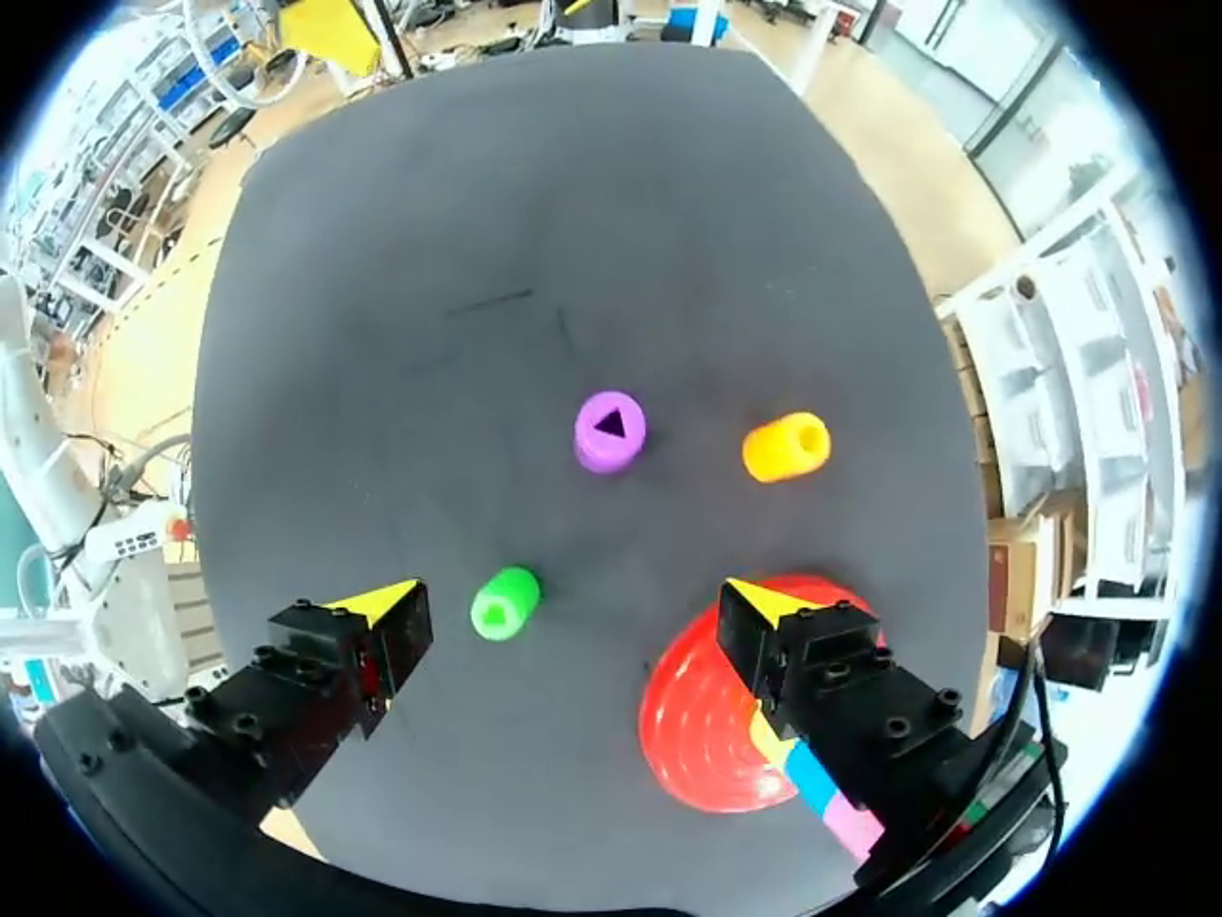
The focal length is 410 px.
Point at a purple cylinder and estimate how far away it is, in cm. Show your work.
Position in the image: (608, 430)
Endpoints: (575, 432), (644, 432)
Apparent span = 644 - 575 = 69 px
Actual span ≈ 3.0 cm
Distance = focal length × actual span / apparent span = 410 × 3.0 / 69 = 17.8 cm
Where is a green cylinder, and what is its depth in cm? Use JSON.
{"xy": [503, 606], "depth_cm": 16.4}
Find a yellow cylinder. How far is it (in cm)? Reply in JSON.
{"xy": [791, 447], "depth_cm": 17.7}
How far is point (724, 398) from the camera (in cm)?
23.0
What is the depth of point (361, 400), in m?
0.236
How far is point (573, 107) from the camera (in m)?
0.270
